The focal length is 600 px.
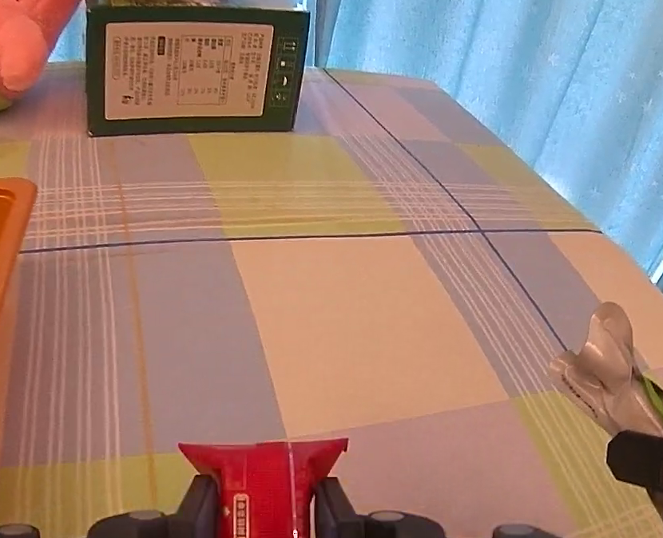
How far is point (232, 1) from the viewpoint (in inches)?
20.39

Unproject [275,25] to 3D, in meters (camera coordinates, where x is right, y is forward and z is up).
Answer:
(-0.048, 0.523, 0.229)

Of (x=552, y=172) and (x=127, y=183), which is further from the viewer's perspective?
(x=552, y=172)

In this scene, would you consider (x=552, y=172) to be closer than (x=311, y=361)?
No

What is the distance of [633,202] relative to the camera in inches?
39.74

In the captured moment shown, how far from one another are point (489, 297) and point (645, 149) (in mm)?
726

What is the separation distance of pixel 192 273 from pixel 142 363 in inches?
3.47

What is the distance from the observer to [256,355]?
1.125ft

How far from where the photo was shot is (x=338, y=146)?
591 millimetres

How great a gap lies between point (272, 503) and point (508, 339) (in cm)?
30.5

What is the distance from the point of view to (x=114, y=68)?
49.0 centimetres

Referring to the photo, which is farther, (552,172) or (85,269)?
(552,172)

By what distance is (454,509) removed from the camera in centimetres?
28.5

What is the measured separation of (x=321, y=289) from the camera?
16.00 inches

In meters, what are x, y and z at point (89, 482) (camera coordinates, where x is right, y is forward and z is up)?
(-0.114, 0.252, -0.099)

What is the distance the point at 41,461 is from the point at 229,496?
0.550 ft

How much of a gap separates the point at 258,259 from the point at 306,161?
0.163 meters

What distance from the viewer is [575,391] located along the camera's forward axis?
228mm

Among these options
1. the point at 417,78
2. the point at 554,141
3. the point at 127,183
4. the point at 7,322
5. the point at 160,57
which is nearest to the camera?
the point at 7,322

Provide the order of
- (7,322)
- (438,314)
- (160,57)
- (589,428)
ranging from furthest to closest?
(160,57) > (438,314) > (589,428) > (7,322)

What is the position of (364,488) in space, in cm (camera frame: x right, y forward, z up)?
(1.8, 28.5, -10.9)

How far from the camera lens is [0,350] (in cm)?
30.1

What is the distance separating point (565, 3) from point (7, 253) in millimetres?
855
